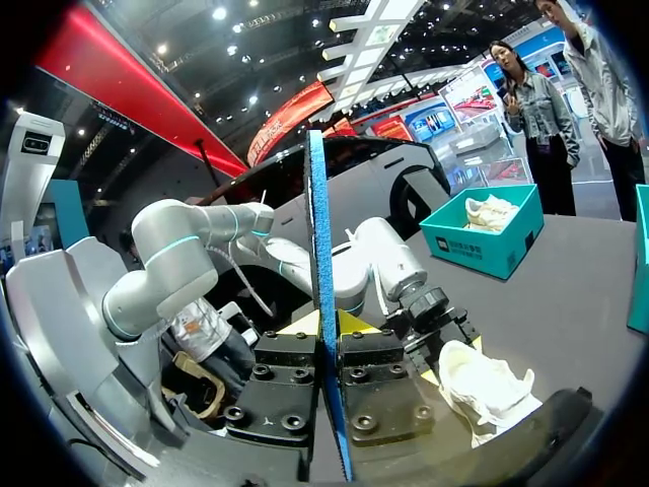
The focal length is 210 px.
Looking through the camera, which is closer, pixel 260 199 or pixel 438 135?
pixel 260 199

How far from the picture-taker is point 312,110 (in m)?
5.432

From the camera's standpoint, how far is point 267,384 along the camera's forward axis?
6.2 centimetres

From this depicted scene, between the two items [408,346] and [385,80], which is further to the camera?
[385,80]

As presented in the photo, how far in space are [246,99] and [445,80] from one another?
23.474 feet

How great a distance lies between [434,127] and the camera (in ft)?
19.151

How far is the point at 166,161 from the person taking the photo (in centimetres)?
473.5

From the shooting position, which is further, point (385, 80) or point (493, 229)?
point (385, 80)

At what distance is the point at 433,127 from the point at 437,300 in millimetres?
7380

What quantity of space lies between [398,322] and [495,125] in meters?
6.944

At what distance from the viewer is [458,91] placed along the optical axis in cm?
500.5

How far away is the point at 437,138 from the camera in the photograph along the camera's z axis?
570.2cm

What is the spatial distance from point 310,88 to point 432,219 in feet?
20.554

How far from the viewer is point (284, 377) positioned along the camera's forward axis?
2.63 inches

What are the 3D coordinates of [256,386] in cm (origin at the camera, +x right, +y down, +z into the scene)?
(-2.6, 5.5, 6.0)

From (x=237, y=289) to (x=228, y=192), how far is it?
1.271 metres

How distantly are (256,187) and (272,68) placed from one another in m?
3.922

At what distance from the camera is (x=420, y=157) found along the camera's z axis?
9.255 ft

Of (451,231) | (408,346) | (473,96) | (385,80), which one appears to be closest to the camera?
(408,346)

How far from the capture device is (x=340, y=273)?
1.346 ft

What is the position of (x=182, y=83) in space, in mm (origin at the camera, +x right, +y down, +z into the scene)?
(-3369, -3437, 3148)

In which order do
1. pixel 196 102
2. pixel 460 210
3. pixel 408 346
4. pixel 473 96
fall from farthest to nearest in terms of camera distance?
pixel 473 96 > pixel 196 102 > pixel 460 210 > pixel 408 346

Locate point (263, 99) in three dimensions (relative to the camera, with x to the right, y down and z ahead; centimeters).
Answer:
(-187.4, -381.1, 509.0)
